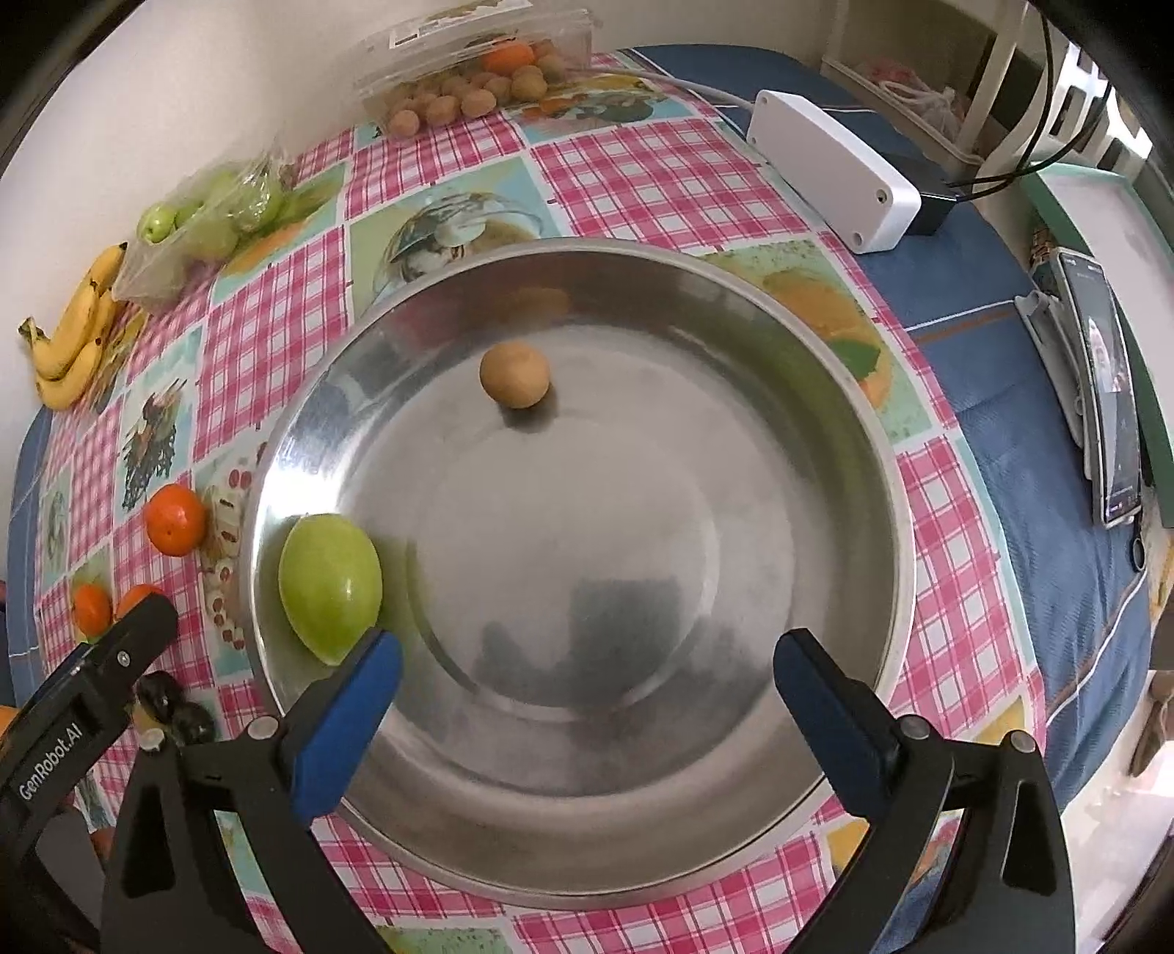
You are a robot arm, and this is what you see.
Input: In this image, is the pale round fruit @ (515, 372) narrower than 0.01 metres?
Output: no
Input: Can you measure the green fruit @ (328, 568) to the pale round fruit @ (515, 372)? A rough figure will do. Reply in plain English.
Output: In the real scene, the green fruit @ (328, 568) and the pale round fruit @ (515, 372) are separated by 0.09 metres, point to point.
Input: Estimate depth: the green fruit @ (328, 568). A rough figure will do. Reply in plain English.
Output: The camera sees the green fruit @ (328, 568) at a depth of 0.13 metres.
